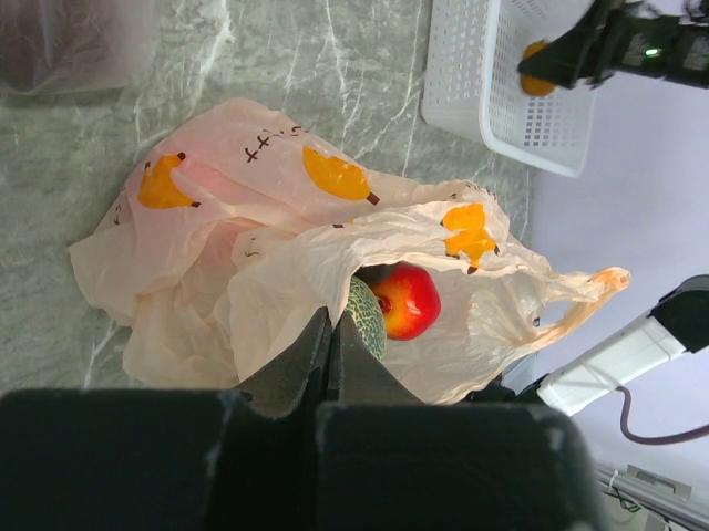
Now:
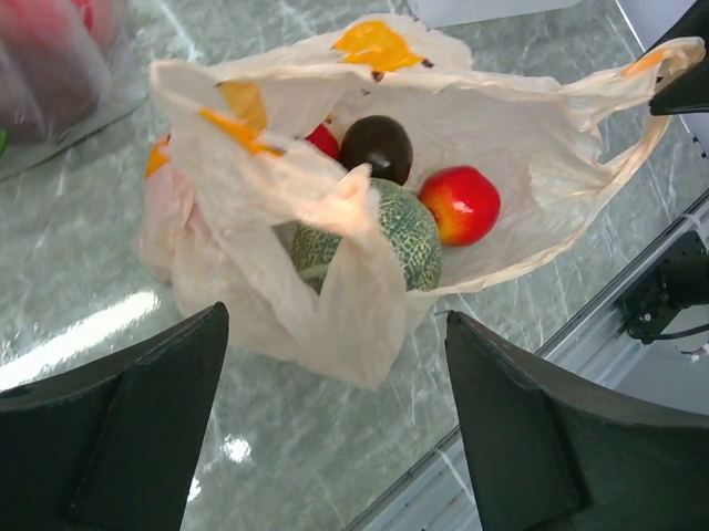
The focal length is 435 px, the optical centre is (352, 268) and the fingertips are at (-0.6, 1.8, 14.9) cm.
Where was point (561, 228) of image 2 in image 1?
[478, 360]
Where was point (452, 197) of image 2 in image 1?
[410, 294]
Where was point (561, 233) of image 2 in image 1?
[477, 366]
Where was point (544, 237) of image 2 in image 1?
[462, 362]
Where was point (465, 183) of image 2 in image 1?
[422, 287]
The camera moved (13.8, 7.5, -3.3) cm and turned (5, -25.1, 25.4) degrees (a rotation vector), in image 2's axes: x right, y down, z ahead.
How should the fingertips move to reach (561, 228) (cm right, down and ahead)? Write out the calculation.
Same point in image 1: (478, 360)
Lens distortion: small
Corrected for the turn = (478, 360) rotated by (-5, 25.1, -25.4) degrees = (784, 299)
Disparity in x = 784 - 561 = 223 px
Pixels from centre = 784 - 352 = 432 px
Depth = (focal length · move right - pixels from centre · move ahead) / disparity = (435 · 13.8 - 432 · (-3.3)) / 223 = (6003 - (-1425.6)) / 223 = 7428.6 / 223 = 33.3 cm
Right of the camera = (x - centre x) · depth / focal length = (561 - 352) · 33.3 / 435 = 16.0 cm
Down from the camera = (y - centre y) · depth / focal length = (228 - 268) · 33.3 / 435 = -3.1 cm
Offset = (right, down, depth) - fingertips = (16.0, -3.1, 33.3) - (-0.6, 1.8, 14.9) = (16.6, -4.9, 18.4) cm
Between the fingers? no
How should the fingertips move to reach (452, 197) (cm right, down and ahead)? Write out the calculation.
Same point in image 1: (410, 294)
Lens distortion: small
Corrected for the turn = (410, 294) rotated by (-5, 25.1, -25.4) degrees = (642, 260)
Disparity in x = 642 - 452 = 190 px
Pixels from centre = 642 - 352 = 290 px
Depth = (focal length · move right - pixels from centre · move ahead) / disparity = (435 · 13.8 - 290 · (-3.3)) / 190 = (6003 - (-957)) / 190 = 6960 / 190 = 36.6 cm
Right of the camera = (x - centre x) · depth / focal length = (452 - 352) · 36.6 / 435 = 8.4 cm
Down from the camera = (y - centre y) · depth / focal length = (197 - 268) · 36.6 / 435 = -6.0 cm
Offset = (right, down, depth) - fingertips = (8.4, -6.0, 36.6) - (-0.6, 1.8, 14.9) = (9.0, -7.8, 21.7) cm
Between the fingers? no
